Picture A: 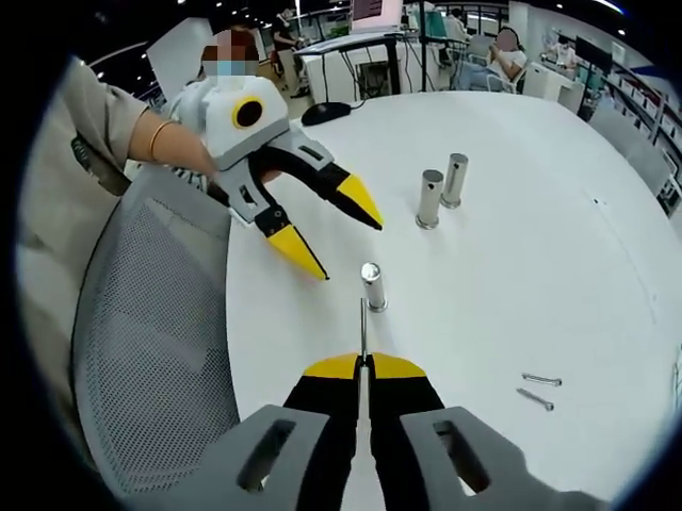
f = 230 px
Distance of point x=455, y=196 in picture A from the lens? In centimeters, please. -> Approximately 23.1cm
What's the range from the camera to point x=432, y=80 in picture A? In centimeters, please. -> Approximately 152.9cm
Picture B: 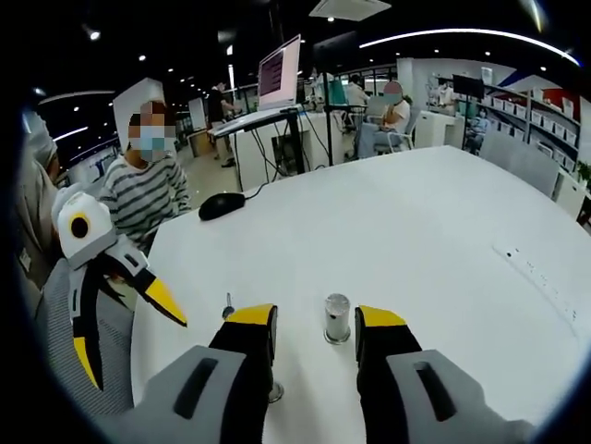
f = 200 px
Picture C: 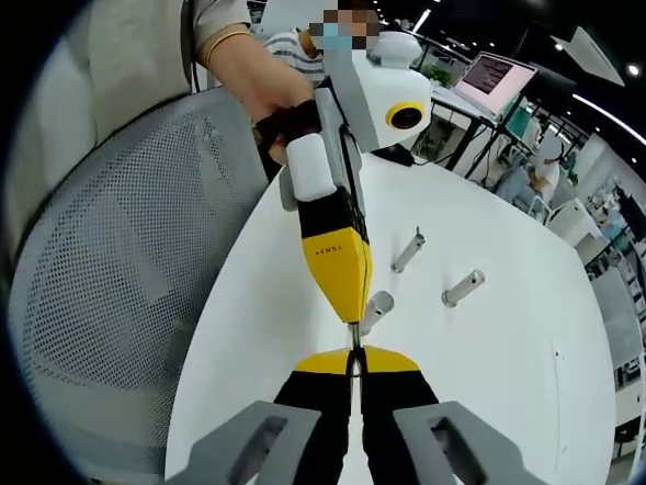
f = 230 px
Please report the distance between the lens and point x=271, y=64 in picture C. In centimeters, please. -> Approximately 13.3cm
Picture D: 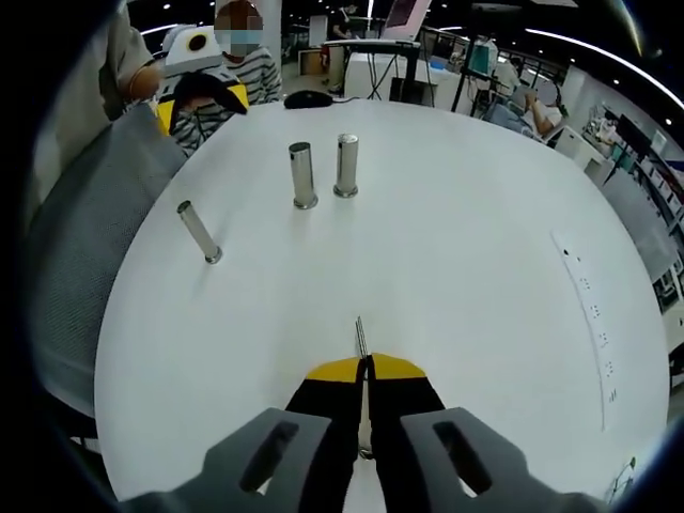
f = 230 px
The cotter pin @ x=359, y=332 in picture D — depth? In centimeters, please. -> Approximately 15.0cm
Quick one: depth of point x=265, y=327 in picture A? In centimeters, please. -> Approximately 20.0cm
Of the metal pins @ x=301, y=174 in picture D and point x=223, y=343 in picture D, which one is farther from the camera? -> The metal pins @ x=301, y=174 in picture D
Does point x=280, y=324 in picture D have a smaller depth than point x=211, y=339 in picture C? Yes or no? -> Yes
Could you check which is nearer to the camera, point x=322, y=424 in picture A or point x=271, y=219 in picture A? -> Point x=322, y=424 in picture A
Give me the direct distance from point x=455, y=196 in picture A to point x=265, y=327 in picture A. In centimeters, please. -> Approximately 24.5cm
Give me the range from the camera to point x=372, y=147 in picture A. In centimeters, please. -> Approximately 33.3cm
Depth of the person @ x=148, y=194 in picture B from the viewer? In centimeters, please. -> Approximately 59.5cm
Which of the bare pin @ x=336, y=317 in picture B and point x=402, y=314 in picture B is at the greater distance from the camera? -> Point x=402, y=314 in picture B
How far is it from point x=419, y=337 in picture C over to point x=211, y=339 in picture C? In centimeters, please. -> Approximately 22.2cm
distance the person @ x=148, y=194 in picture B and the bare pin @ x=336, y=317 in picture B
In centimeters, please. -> Approximately 84.5cm
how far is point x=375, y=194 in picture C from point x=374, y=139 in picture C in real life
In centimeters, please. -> Approximately 22.5cm
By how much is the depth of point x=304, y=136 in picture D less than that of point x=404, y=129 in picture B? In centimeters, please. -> 147.4cm
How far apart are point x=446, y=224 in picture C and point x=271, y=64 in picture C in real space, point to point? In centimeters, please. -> Approximately 37.6cm
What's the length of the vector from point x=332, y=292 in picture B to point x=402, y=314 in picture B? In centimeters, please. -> Approximately 8.5cm
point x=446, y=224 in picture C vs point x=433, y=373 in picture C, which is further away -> Point x=446, y=224 in picture C
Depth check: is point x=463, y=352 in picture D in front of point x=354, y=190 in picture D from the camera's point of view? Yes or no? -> Yes
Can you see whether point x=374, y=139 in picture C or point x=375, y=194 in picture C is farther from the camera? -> Point x=375, y=194 in picture C
